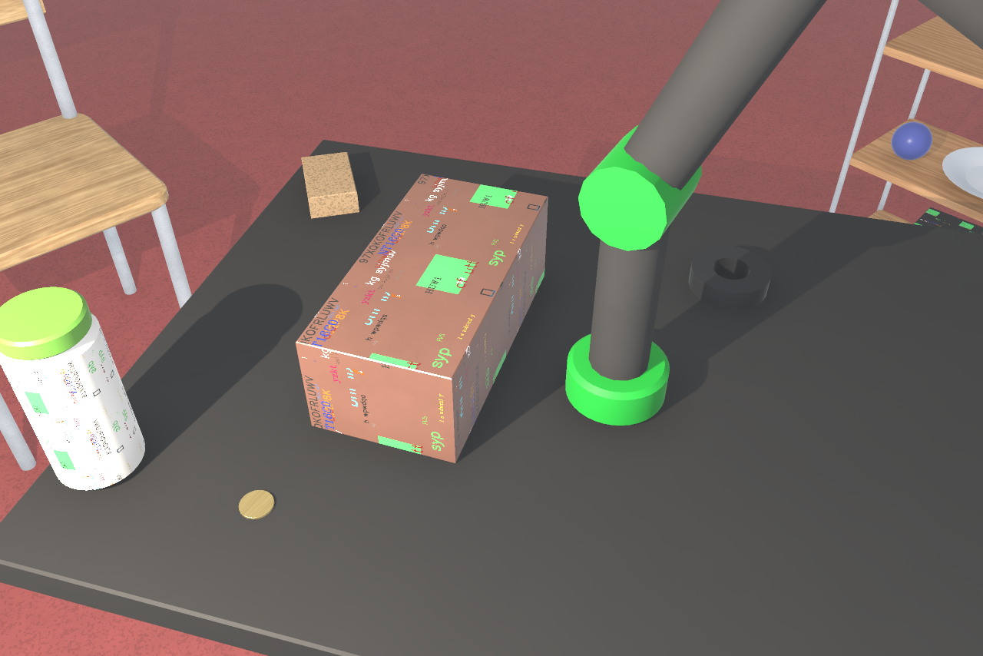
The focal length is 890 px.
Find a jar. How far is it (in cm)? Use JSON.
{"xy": [69, 387], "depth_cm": 55.5}
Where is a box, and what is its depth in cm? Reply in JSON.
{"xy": [329, 185], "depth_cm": 87.6}
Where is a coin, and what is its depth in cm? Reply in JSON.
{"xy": [256, 505], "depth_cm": 61.0}
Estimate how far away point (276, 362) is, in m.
0.720
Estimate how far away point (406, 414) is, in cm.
62.2
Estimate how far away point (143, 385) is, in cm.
70.0
